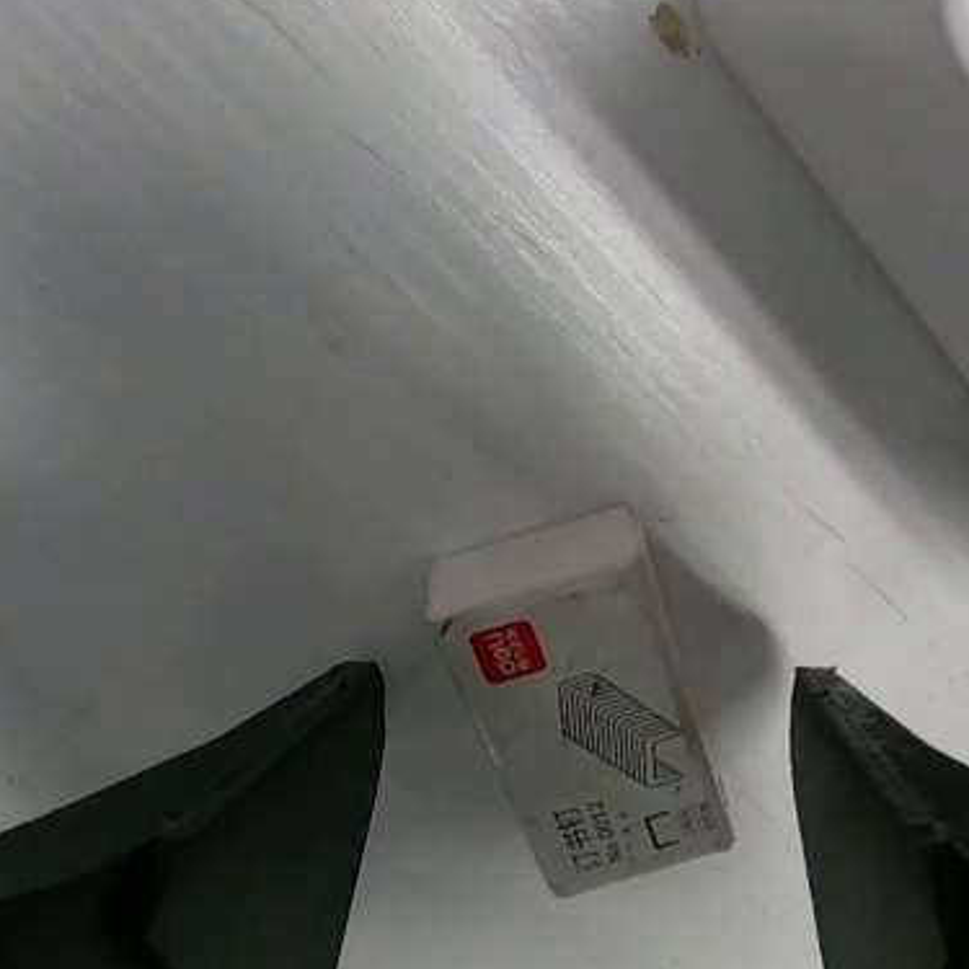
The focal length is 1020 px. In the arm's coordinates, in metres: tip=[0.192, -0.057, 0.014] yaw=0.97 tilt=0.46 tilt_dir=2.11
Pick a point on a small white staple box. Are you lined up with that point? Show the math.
Small white staple box: pixel (580, 698)
Spot straight below the gripper: (582, 687)
Gap right in the picture ~ -0.001 m
Gap up in the picture ~ 0.005 m
Picture right, in the arm's axes = (cos(yaw), sin(yaw)) = (cos(0.97), sin(0.97)) = (0.565, 0.825)
Picture up, in the arm's axes = (-sin(yaw), cos(yaw)) = (-0.825, 0.565)
Move = gap right * picture right + gap up * picture up = -0.001 * (0.565, 0.825) + 0.005 * (-0.825, 0.565) = (-0.005, 0.002) m
New position = tip + move = (0.192, -0.057) + (-0.005, 0.002) = (0.187, -0.055) m
Distance to move = sqrt((-0.005)**2 + 0.002**2) = 0.005 m
Lined up (within 0.02 m)? 0.005 < 0.02, so yes
